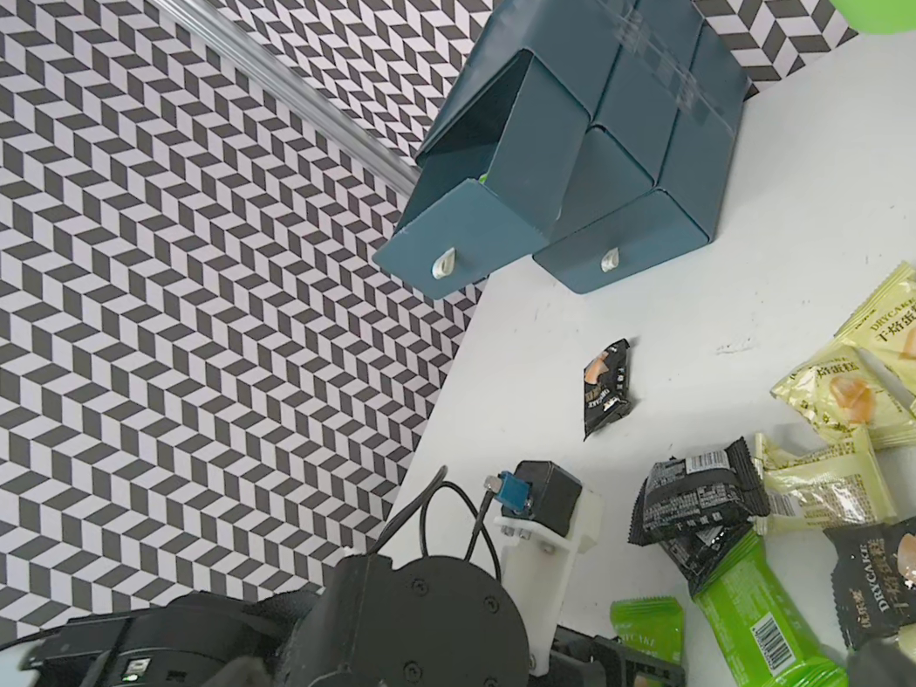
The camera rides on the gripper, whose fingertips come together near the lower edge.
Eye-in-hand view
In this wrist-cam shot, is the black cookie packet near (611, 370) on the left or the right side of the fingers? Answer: Right.
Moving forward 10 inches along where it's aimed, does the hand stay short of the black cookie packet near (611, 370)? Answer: Yes.
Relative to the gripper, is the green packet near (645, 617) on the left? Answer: No.
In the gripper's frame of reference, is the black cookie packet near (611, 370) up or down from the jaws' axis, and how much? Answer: Down 6.5 inches.
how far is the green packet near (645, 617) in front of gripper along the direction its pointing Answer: 7.5 inches.
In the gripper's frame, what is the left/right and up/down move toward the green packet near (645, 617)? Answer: Right 2.9 inches and down 8.6 inches.
